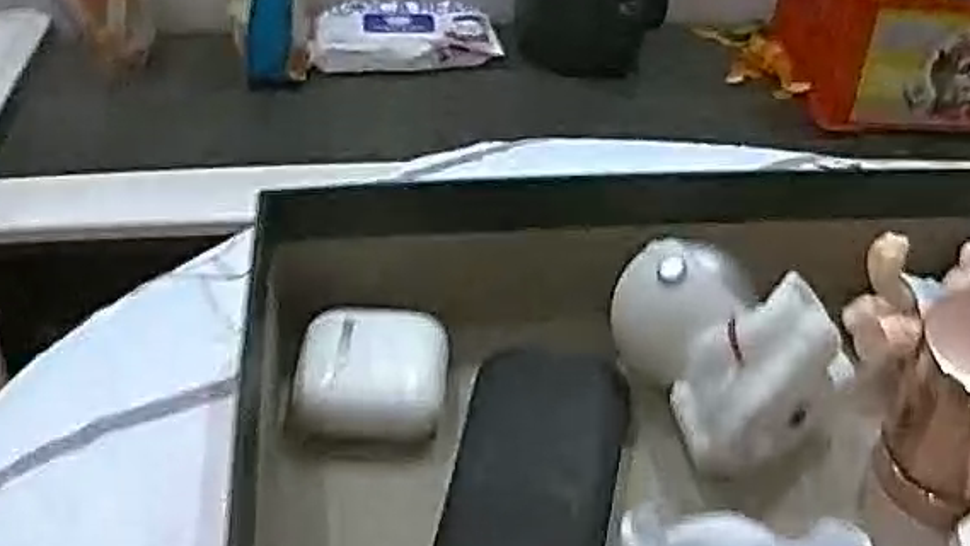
For my lab report, what is the width of the white astronaut figurine seen at 759,384? A rough figure will do. 0.05 metres
Estimate the distance between the camera and the box seen at 883,60. A rough figure will do. 0.97 metres
Q: distance between the white astronaut figurine seen at 759,384 and the box seen at 883,60? A rough figure will do. 0.82 metres
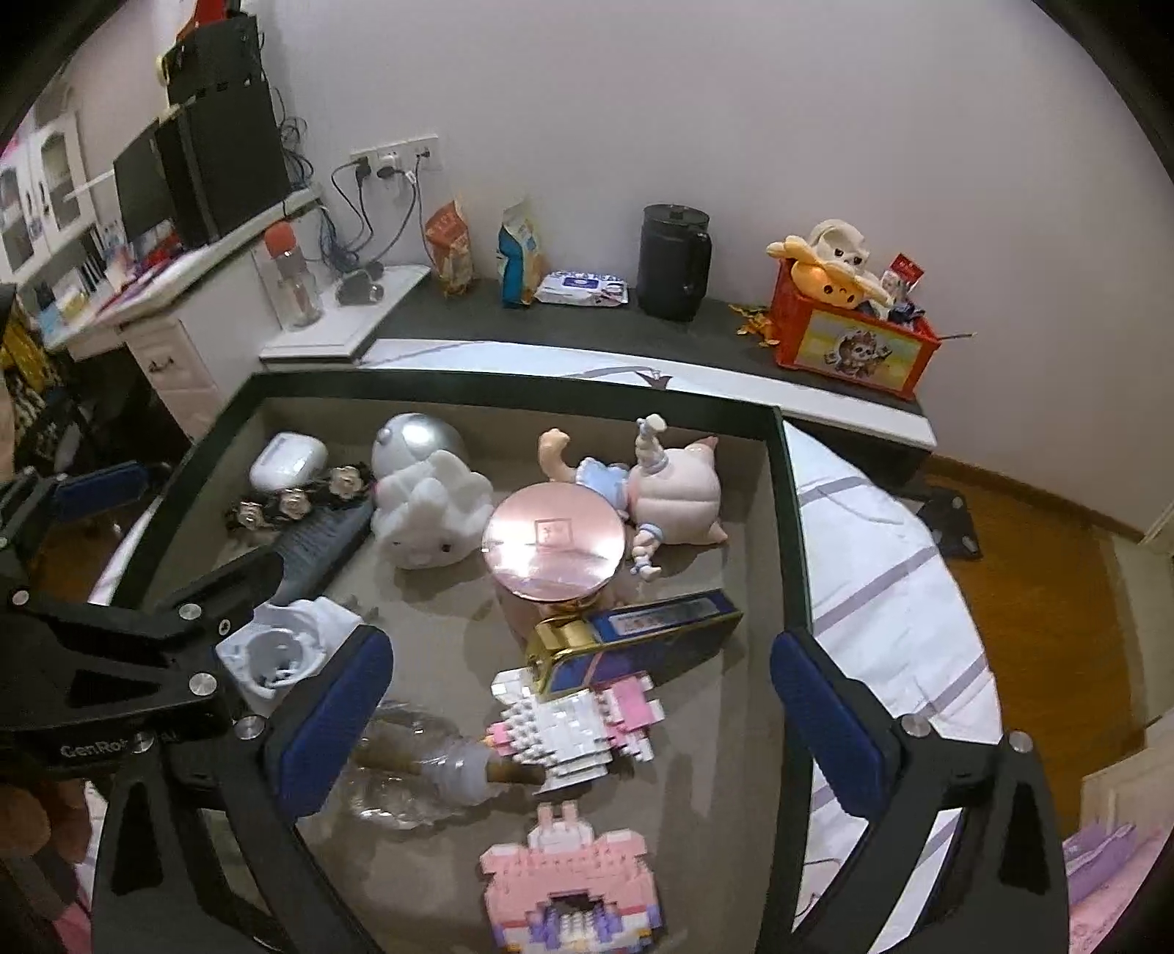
For my lab report, what is the width of the plush toy seen at 434,508? A rough figure will do. 0.05 metres
Estimate the distance between the camera and the plush toy seen at 434,508. A rough figure will do. 0.16 metres
